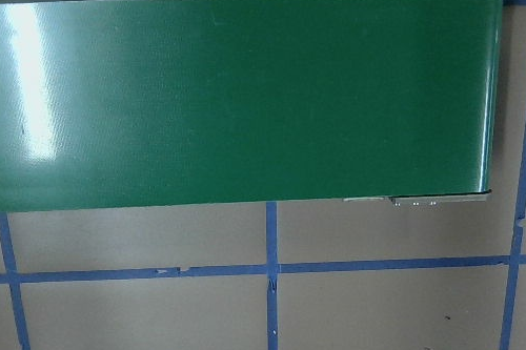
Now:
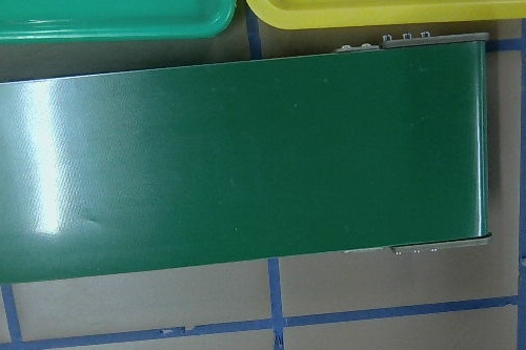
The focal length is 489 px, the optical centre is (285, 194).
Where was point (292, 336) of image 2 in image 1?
[286, 283]
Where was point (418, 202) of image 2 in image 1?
[421, 153]
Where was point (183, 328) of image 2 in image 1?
[178, 269]
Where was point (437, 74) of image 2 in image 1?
[451, 21]
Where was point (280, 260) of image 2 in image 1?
[278, 204]
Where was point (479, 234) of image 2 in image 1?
[479, 190]
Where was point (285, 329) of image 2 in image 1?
[279, 275]
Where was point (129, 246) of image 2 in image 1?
[128, 181]
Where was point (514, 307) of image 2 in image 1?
[506, 267]
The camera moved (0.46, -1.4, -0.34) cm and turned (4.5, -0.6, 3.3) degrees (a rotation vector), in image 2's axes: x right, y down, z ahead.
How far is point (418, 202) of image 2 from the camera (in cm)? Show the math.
In image 1: (421, 153)
Lens distortion: small
Corrected for the turn = (421, 153) rotated by (-4.5, 0.6, -3.3) degrees = (424, 184)
Disparity in y = 184 − 202 = -18 px
Pixels from centre = 184 − 194 = -10 px
Depth = (focal length × move down − pixels from centre × move ahead) ÷ disparity = (489 × (-1.4) − (-10) × (-0.34)) ÷ (-18) = (-684.6 − 3.4) ÷ (-18) = -688 ÷ (-18) = 38.2 cm
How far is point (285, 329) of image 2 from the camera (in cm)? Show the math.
In image 1: (279, 275)
Lens distortion: small
Corrected for the turn = (279, 275) rotated by (-4.5, 0.6, -3.3) degrees = (290, 315)
Disparity in y = 315 − 329 = -14 px
Pixels from centre = 315 − 194 = 121 px
Depth = (focal length × move down − pixels from centre × move ahead) ÷ disparity = (489 × (-1.4) − 121 × (-0.34)) ÷ (-14) = (-684.6 − (-41.14)) ÷ (-14) = -643.46 ÷ (-14) = 46.0 cm
